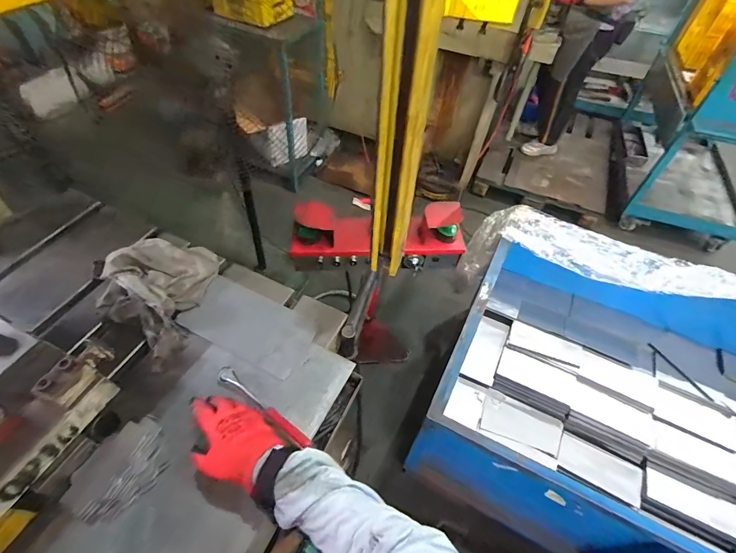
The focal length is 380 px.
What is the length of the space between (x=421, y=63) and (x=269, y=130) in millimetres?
2073

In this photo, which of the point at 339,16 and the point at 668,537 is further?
the point at 339,16

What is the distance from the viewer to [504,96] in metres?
2.047

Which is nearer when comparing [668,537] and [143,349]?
[143,349]

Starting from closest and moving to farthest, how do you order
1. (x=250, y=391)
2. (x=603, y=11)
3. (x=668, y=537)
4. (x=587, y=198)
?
(x=250, y=391) < (x=668, y=537) < (x=603, y=11) < (x=587, y=198)

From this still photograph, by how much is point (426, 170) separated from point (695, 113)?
4.695ft

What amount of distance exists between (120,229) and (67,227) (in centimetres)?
10.5

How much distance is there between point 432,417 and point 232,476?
67.9 cm

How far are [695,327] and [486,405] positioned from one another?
2.831ft

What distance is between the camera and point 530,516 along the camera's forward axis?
1351 millimetres

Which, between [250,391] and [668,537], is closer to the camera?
[250,391]

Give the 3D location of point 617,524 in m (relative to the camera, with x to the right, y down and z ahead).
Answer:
(0.814, 0.806, 1.233)

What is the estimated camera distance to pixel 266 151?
2341 millimetres

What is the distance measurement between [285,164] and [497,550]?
7.394 ft

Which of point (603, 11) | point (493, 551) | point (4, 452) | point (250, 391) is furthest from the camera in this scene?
point (603, 11)

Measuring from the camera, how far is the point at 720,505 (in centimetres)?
120.4

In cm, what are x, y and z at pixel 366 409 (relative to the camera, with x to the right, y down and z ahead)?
(-0.6, 59.3, 168.8)

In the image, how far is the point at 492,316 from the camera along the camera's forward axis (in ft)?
4.873

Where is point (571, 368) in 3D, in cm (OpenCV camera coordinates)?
(75.2, 33.7, 139.6)

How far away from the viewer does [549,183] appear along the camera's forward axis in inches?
99.61

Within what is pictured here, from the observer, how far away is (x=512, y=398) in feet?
4.499

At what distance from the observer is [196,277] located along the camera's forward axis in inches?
30.49

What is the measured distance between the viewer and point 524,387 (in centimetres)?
136.6
